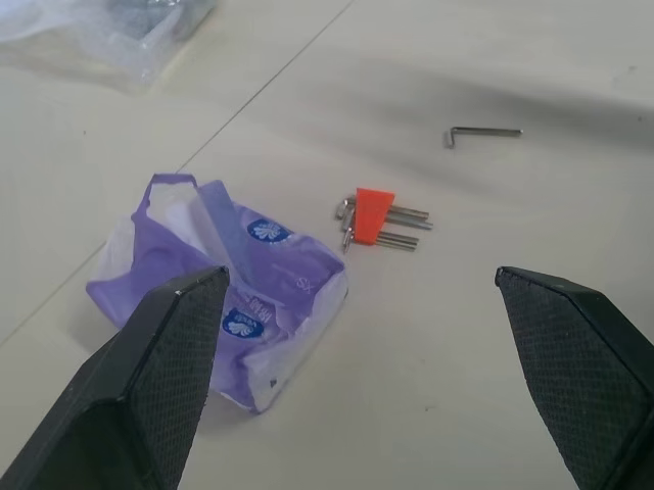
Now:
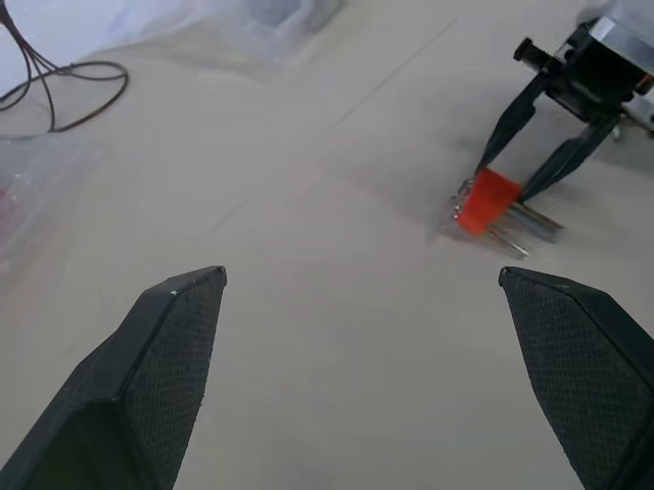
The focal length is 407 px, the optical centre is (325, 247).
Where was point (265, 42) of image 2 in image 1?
[131, 54]
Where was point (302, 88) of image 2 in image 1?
[176, 102]
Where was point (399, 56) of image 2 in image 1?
[268, 69]
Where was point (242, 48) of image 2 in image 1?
[106, 60]
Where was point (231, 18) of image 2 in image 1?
[90, 27]
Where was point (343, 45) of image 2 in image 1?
[214, 56]
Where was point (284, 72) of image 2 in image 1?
[155, 85]
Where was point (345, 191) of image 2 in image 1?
hidden
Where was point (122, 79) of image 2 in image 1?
out of view
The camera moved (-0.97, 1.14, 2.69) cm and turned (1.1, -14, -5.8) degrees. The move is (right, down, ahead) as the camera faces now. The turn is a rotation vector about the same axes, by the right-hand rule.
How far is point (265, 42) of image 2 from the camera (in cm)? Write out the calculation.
Same point in image 1: (131, 54)
Lens distortion: small
Without the rotation = (131, 54) rotated by (-1.1, 14, 5.8) degrees = (261, 65)
Shift in y = 65 − 42 = 23 px
Pixels from centre = 65 − 247 = -182 px
Depth = (focal length × move down − pixels from centre × move ahead) / shift = (407 × 1.14 − (-182) × 2.69) / 23 = (463.98 − (-489.58)) / 23 = 953.56 / 23 = 41.5 cm
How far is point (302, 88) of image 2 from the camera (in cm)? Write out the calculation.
Same point in image 1: (176, 102)
Lens distortion: small
Without the rotation = (176, 102) rotated by (-1.1, 14, 5.8) degrees = (296, 109)
Shift in y = 109 − 88 = 21 px
Pixels from centre = 109 − 247 = -138 px
Depth = (focal length × move down − pixels from centre × move ahead) / shift = (407 × 1.14 − (-138) × 2.69) / 21 = (463.98 − (-371.22)) / 21 = 835.2 / 21 = 39.8 cm
